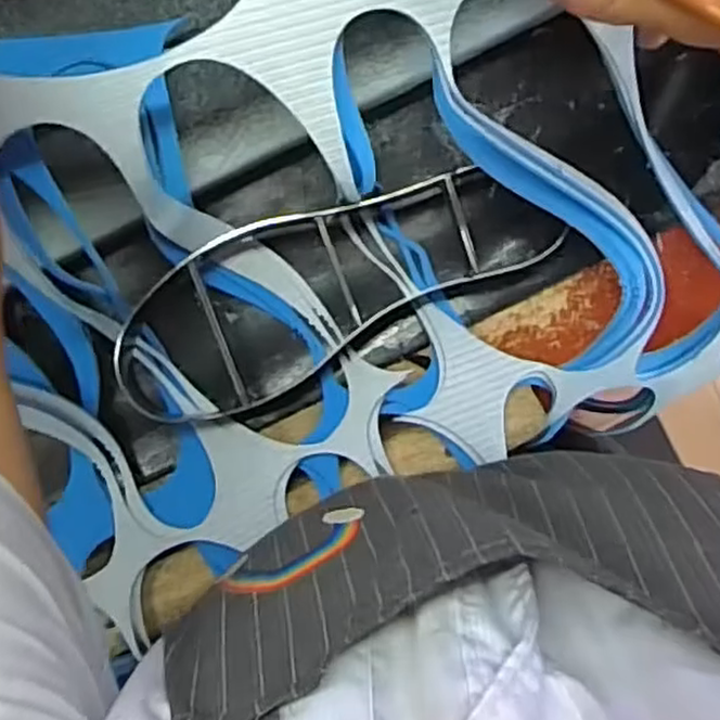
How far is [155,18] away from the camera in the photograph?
16.93 inches

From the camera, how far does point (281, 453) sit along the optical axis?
460 mm

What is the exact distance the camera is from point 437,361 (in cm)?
46.0

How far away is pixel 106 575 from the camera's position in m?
0.451

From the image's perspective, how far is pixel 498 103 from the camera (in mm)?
486

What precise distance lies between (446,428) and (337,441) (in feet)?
0.217

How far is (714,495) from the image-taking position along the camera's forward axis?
0.960 feet

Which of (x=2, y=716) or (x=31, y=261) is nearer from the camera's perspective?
(x=2, y=716)

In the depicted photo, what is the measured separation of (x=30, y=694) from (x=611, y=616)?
0.591 ft

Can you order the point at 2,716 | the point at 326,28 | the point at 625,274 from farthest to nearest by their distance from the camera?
the point at 625,274, the point at 326,28, the point at 2,716

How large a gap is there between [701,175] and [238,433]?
329mm

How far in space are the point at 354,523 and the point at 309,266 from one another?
222 mm

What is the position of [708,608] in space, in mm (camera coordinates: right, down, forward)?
(111, 79, 242)

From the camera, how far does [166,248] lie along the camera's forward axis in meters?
0.453

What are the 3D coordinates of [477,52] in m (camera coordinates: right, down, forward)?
(0.071, -0.186, 0.458)

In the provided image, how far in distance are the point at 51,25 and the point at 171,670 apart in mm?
361

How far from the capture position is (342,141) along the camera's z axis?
0.396m

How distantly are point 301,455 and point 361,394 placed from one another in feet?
0.172

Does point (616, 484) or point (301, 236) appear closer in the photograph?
point (616, 484)

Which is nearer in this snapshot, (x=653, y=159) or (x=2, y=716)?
(x=2, y=716)

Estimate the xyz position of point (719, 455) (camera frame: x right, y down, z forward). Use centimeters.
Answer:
(73.5, 19.6, 154.8)

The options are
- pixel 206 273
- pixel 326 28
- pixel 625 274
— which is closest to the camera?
pixel 326 28

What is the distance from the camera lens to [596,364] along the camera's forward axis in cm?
45.9
